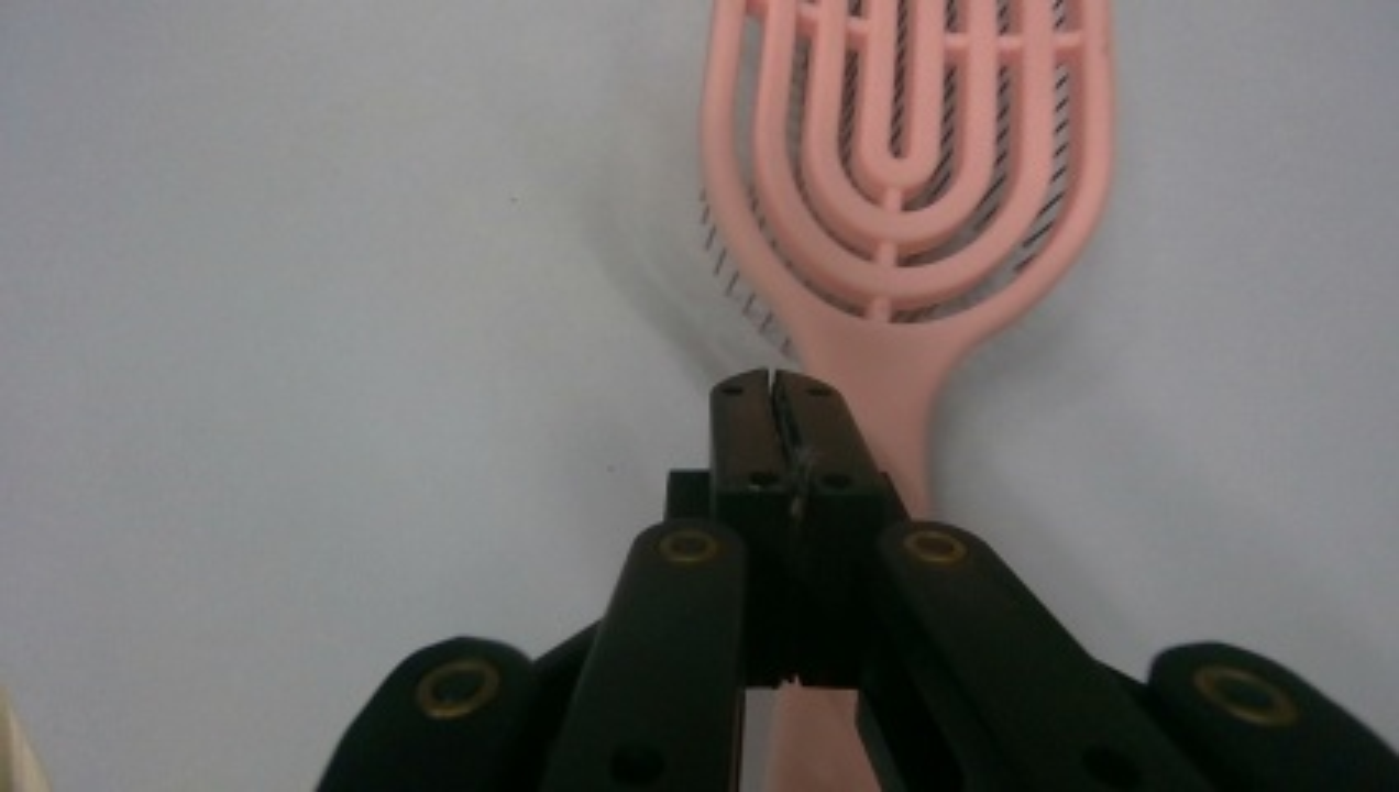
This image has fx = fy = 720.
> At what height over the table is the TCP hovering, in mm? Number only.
32
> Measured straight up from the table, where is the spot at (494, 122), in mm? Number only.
0
